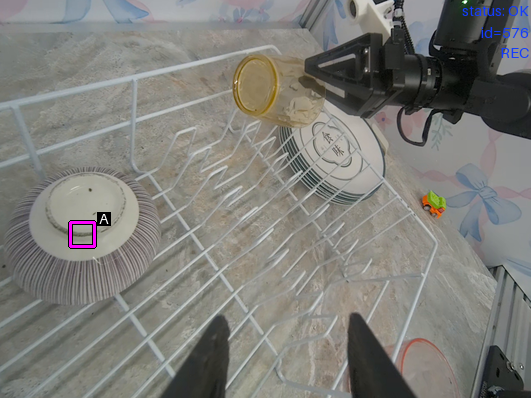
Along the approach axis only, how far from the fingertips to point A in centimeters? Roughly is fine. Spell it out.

ten centimetres

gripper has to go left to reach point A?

yes

